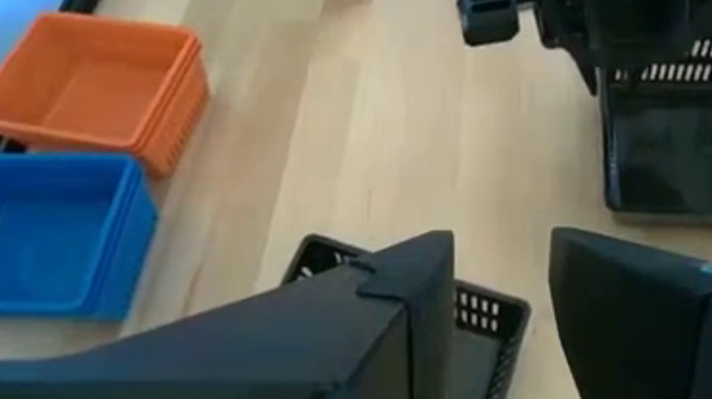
Does the TCP fall short of the black basket seen at column 492, row 313 after 300 mm along its heading?
Answer: nope
